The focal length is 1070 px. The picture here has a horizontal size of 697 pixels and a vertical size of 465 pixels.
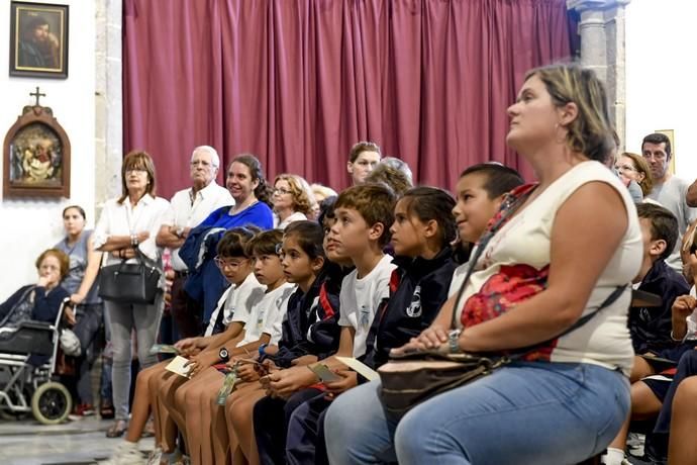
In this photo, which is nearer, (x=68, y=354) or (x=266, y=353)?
(x=266, y=353)

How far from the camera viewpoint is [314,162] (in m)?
8.23

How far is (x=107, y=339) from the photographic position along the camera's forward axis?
7309 mm

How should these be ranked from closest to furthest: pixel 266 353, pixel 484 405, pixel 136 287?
pixel 484 405 → pixel 266 353 → pixel 136 287

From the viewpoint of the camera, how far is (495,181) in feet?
9.23

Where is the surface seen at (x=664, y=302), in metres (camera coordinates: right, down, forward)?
(1.10, 0.24, 3.72)

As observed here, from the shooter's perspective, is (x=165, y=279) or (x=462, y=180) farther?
(x=165, y=279)

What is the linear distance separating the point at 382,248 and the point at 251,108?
4.61 m

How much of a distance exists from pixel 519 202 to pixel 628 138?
641 cm

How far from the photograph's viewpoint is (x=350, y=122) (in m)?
8.22

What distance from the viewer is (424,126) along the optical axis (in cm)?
850

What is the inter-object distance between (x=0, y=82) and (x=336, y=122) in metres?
2.47

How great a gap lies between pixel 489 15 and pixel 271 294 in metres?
4.77

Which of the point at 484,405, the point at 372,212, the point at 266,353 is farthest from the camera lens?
the point at 266,353

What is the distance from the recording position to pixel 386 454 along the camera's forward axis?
8.34ft

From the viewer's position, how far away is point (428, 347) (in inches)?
90.7

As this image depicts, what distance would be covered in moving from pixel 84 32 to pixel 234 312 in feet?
11.3

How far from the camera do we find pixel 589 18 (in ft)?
28.1

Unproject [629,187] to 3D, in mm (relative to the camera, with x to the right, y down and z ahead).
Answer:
(1320, -211, 5012)

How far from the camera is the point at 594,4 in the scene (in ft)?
28.0

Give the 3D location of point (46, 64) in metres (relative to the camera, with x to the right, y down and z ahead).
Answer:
(-2.08, -1.16, 7.38)

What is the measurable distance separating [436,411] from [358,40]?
21.0 ft

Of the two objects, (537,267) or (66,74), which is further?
(66,74)
